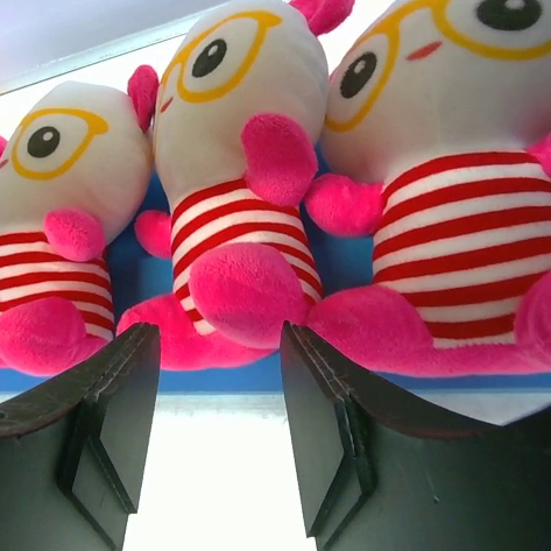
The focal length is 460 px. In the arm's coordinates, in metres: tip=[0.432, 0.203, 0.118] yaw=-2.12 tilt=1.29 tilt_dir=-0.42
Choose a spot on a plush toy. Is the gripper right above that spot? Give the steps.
Plush toy: pixel (459, 132)
Going straight down, the gripper lands at: (241, 346)
Gap right in the image ≈ 0.088 m
Gap up in the image ≈ 0.076 m
Image right, in the arm's axes = (cos(yaw), sin(yaw)) = (cos(-2.12), sin(-2.12)) = (-0.522, -0.853)
Image up, in the arm's axes = (-sin(yaw), cos(yaw)) = (0.853, -0.522)
Move = gap right × image right + gap up × image up = 0.088 × (-0.522, -0.853) + 0.076 × (0.853, -0.522) = (0.019, -0.115) m
New position = tip + move = (0.432, 0.203) + (0.019, -0.115) = (0.451, 0.088) m
Distance to move = √(0.019² + (-0.115)²) = 0.117 m
Lined up (within 0.02 m)? 0.117 ≥ 0.02, so no
